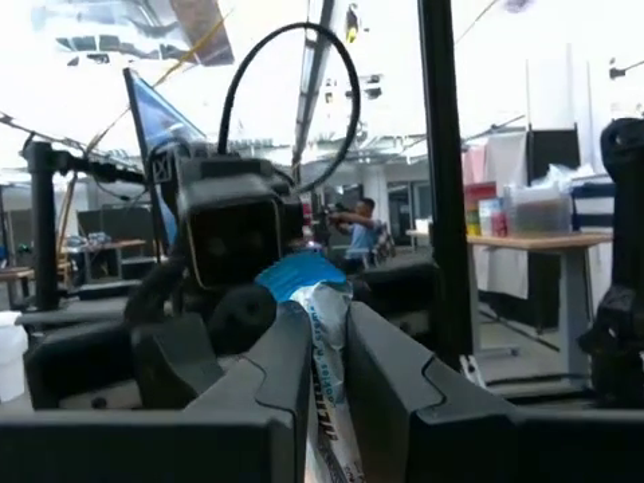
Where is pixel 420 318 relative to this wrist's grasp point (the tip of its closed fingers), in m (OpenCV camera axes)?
(0.047, 0.018, 0.108)

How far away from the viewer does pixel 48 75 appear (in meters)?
4.00

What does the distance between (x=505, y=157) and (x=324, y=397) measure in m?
3.87

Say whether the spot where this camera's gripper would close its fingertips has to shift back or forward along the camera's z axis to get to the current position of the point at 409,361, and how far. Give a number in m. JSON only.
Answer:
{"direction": "back", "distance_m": 0.035}

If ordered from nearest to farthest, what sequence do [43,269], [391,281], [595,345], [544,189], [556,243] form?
[391,281]
[595,345]
[43,269]
[556,243]
[544,189]

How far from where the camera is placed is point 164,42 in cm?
398.9

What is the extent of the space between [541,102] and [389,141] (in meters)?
1.46

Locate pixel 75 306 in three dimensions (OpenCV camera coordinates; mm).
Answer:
(-587, 155, 984)

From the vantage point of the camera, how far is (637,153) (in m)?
0.63

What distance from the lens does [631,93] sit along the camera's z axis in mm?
4208

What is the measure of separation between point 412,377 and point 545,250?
2.21 metres

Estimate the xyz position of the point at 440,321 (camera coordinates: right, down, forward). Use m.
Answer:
(0.058, 0.040, 0.220)

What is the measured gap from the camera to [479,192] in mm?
2442

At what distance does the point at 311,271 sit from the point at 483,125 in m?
4.79

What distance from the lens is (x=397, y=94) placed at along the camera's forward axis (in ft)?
15.52

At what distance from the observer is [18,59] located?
376.9cm

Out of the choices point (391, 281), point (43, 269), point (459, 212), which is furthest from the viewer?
point (43, 269)

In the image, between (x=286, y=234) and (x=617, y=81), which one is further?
(x=617, y=81)

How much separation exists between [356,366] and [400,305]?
129 millimetres

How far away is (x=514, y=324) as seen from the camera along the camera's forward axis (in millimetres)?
4026

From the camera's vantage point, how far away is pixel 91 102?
172.95 inches

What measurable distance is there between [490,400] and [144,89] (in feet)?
3.55

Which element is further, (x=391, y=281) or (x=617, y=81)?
(x=617, y=81)

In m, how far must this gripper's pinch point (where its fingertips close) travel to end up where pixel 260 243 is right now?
0.11

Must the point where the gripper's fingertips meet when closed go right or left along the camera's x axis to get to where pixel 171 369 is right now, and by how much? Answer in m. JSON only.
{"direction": "left", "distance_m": 0.057}

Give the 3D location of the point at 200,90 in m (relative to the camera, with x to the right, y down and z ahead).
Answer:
(-1.164, -1.441, 4.068)

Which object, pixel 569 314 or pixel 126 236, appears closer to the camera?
pixel 569 314
